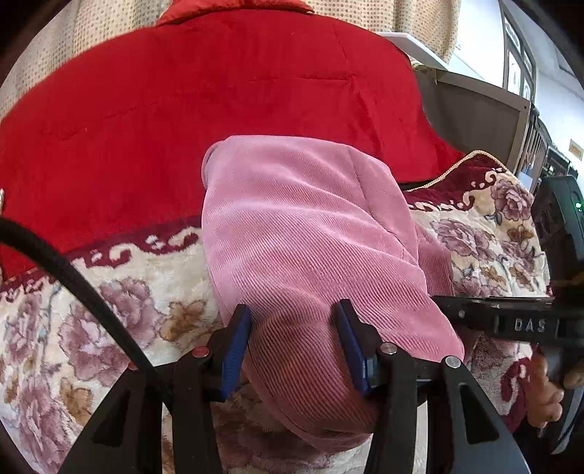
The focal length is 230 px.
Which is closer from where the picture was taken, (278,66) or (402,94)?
(278,66)

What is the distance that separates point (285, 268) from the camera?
0.125 meters

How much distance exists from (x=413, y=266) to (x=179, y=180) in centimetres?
36.9

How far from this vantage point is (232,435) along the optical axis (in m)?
0.106

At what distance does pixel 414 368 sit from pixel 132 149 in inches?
18.46

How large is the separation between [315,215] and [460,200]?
0.518 meters

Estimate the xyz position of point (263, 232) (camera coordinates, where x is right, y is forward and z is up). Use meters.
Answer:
(-0.018, 0.143, 0.003)

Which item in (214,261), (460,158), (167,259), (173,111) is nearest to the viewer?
(214,261)

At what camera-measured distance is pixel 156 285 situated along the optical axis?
0.691 ft

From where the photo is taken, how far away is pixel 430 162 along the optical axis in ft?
1.709

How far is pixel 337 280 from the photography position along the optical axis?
0.399 ft

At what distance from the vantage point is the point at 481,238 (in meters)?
0.319

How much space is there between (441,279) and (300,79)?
1.495 ft

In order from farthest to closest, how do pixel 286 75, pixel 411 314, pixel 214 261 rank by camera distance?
pixel 286 75, pixel 214 261, pixel 411 314

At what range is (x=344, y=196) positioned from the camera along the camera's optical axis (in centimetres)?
18.5

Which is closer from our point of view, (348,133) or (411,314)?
(411,314)

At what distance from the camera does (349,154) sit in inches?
8.23

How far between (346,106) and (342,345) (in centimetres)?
48.9

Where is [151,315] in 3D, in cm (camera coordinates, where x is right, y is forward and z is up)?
(-14.1, 18.3, -7.6)

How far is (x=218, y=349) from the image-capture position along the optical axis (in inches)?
2.99

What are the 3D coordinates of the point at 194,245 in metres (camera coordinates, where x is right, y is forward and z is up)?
(-0.122, 0.261, -0.009)

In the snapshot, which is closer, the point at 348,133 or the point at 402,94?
the point at 348,133

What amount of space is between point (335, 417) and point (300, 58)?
577 millimetres
